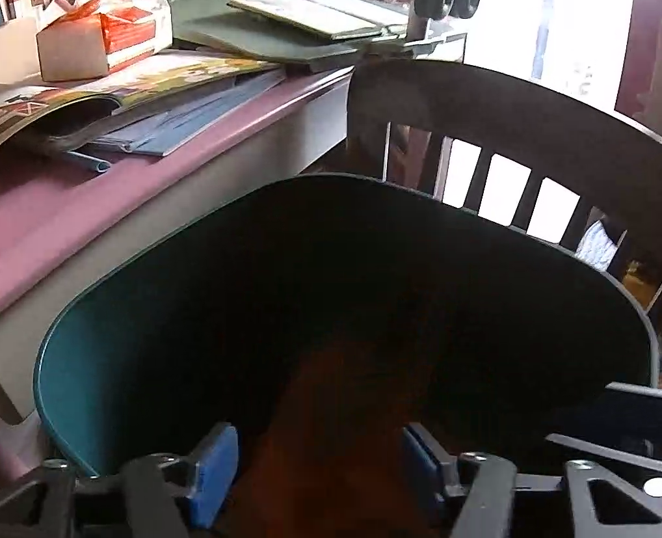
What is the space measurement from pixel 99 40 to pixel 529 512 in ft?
1.520

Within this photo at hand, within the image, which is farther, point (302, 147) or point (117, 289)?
point (302, 147)

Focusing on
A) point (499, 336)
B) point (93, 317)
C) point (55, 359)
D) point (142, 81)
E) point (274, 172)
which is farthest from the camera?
point (274, 172)

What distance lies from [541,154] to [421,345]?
207mm

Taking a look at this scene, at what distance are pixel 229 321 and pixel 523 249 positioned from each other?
16.8 centimetres

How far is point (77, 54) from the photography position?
383mm

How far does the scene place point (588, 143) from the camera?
34.8 centimetres

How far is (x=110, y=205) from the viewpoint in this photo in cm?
25.6

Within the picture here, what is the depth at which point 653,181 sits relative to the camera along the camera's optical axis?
0.304 metres

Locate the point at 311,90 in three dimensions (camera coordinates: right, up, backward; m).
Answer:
(-0.017, 0.169, -0.438)

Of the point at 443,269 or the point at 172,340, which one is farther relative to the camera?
the point at 443,269

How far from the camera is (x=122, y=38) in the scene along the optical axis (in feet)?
1.288

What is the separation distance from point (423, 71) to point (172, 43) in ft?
0.914

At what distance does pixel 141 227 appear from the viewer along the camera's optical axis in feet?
0.946

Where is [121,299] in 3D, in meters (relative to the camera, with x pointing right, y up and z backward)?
(-0.091, -0.012, -0.197)

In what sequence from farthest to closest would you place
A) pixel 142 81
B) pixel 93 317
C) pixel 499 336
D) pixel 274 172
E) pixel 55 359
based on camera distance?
pixel 274 172
pixel 142 81
pixel 499 336
pixel 93 317
pixel 55 359

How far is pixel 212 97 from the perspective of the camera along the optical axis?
369 millimetres

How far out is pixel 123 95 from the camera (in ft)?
1.055

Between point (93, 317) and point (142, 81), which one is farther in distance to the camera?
point (142, 81)

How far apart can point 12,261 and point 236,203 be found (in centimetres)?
12.2

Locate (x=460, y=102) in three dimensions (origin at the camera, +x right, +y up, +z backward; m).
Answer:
(0.119, 0.154, -0.419)

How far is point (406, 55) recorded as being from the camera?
0.553 m
